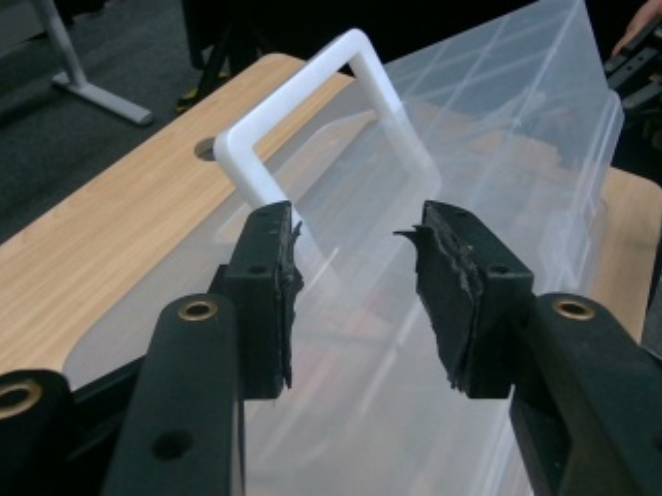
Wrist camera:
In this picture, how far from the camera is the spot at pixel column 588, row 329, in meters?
0.069 m

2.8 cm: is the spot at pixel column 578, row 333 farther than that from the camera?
Yes

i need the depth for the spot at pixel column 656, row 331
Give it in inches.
46.4 in

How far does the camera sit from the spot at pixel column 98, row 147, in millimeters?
1563 mm

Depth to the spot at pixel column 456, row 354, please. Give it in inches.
3.4 in

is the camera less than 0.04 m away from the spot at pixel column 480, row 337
No

